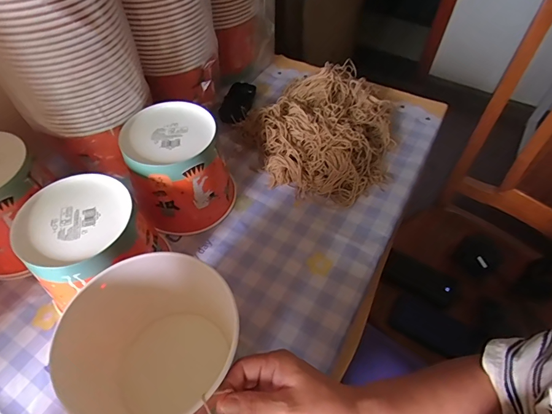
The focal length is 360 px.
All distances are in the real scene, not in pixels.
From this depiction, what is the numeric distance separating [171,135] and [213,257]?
0.606 feet

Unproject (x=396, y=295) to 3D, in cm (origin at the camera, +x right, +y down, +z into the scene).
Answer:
(26.5, 19.5, 80.4)

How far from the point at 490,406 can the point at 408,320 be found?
0.449 m

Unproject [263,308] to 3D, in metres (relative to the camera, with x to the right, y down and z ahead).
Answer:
(-0.017, 0.135, 0.477)

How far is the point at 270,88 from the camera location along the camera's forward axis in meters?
0.786

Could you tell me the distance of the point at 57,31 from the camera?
0.384 metres

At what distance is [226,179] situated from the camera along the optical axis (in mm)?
550

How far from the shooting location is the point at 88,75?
43.3 cm

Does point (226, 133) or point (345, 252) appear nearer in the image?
point (345, 252)

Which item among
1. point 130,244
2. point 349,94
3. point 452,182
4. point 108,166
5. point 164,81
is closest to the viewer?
point 130,244

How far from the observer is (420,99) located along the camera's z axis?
767 mm

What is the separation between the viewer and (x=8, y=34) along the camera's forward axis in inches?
14.58

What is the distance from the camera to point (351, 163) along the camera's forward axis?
570 millimetres

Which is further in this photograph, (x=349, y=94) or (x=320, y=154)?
(x=349, y=94)

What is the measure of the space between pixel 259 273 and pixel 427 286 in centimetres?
46.9

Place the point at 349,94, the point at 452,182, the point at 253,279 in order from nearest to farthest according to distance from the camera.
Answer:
the point at 253,279 → the point at 349,94 → the point at 452,182

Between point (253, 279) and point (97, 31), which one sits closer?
point (97, 31)

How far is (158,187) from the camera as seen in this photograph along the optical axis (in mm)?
484

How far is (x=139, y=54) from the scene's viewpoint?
1.770 ft

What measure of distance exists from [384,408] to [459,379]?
9.0 cm

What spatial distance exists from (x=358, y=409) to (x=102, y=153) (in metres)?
0.469

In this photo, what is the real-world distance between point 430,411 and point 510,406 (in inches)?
2.88

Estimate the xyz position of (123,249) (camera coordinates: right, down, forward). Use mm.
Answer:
(-170, 48, 399)
